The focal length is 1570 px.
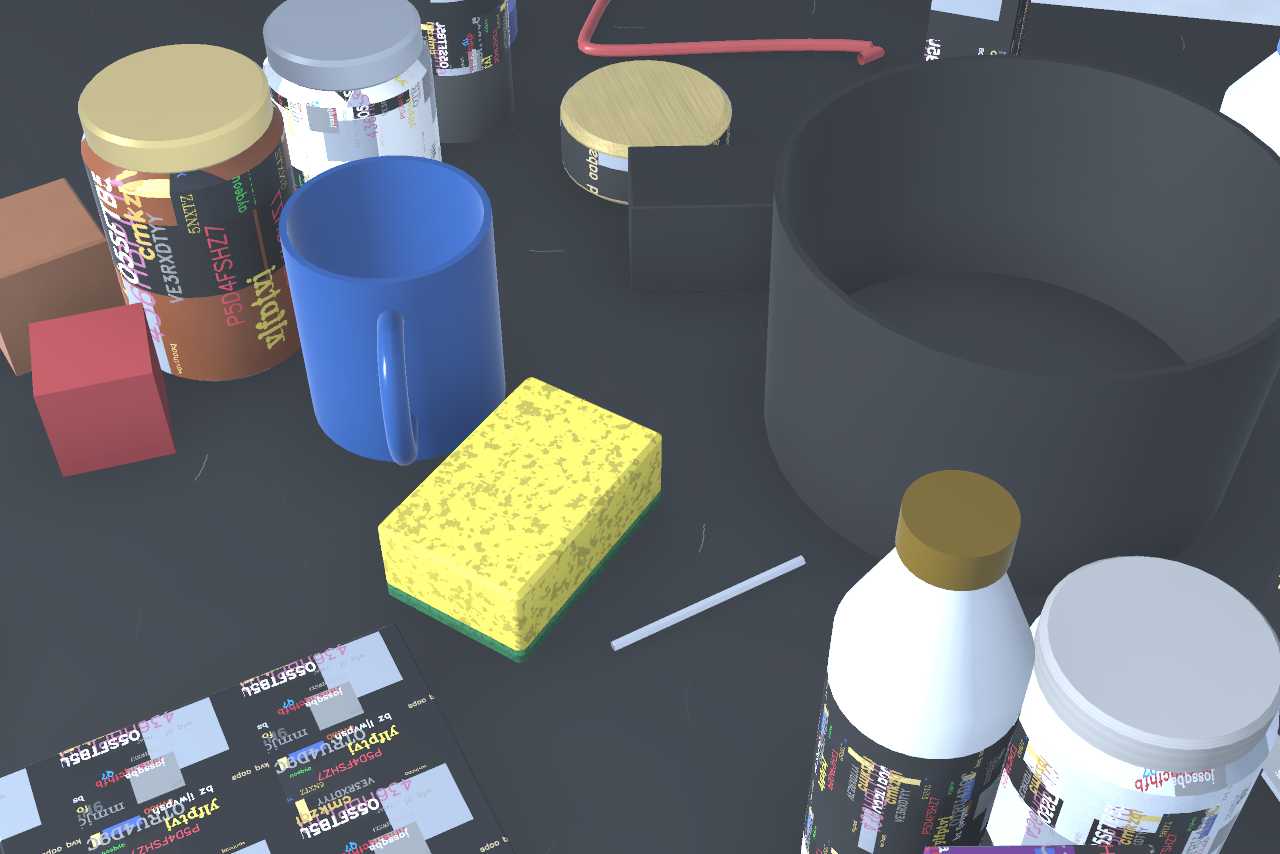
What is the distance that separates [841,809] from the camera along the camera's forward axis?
463 millimetres

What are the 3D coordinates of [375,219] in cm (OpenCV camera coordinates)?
(-11.0, -8.7, 65.6)

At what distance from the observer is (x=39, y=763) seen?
516 millimetres

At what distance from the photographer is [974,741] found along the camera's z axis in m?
0.423

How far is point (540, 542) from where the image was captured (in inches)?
22.24

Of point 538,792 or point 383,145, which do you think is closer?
point 538,792

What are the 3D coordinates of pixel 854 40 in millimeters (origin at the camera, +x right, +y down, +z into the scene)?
(119, -214, 871)

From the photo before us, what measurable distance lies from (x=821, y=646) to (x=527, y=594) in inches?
4.43

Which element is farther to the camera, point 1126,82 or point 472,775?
point 1126,82

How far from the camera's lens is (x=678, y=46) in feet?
2.844

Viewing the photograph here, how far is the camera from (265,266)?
646 millimetres

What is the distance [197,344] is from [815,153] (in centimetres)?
26.9

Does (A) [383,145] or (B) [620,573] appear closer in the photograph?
(B) [620,573]

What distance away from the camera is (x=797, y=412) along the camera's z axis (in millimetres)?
608

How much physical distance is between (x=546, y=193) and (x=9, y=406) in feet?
0.886

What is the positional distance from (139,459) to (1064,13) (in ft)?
1.892

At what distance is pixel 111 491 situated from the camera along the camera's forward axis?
0.635m
